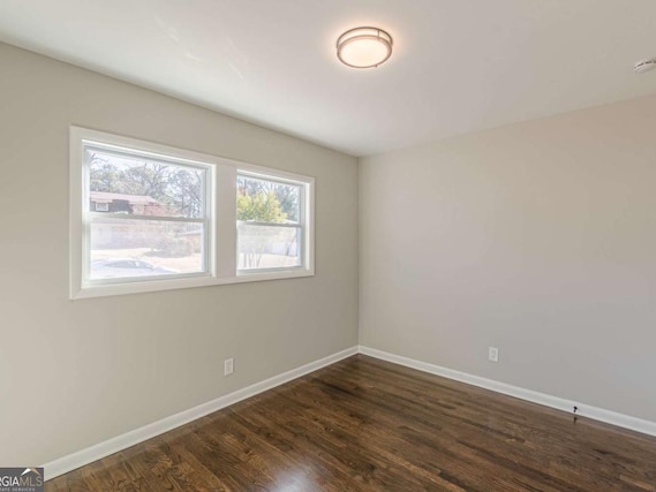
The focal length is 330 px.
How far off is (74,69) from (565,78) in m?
3.23

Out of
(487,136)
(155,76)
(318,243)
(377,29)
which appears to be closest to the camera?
(377,29)

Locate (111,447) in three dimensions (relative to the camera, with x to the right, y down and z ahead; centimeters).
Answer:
(-146, 136, 227)

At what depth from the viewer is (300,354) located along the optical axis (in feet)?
11.8

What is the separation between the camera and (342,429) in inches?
99.5

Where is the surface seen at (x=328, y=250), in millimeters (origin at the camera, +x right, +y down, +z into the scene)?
(7, 56, 3910)

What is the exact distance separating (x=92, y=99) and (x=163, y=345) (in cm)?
177

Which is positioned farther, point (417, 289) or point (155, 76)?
point (417, 289)

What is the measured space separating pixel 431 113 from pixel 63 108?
2.65 metres

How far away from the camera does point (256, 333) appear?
125 inches

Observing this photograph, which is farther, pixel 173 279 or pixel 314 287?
pixel 314 287

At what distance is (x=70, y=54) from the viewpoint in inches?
80.1

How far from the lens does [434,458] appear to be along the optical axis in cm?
217

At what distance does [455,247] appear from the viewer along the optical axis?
3454 millimetres

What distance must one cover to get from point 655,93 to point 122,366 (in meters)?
4.36

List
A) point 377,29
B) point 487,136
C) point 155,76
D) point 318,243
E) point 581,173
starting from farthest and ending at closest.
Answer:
point 318,243 > point 487,136 > point 581,173 > point 155,76 > point 377,29

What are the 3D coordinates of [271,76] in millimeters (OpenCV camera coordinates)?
(-376, -1138, 2232)

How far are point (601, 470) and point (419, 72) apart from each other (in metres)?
2.80

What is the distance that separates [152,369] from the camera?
2492 mm

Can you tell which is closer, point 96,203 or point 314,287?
point 96,203

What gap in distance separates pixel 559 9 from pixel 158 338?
315 cm

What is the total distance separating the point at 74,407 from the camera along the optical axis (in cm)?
215

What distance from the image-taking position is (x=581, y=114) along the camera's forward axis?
2.68 meters
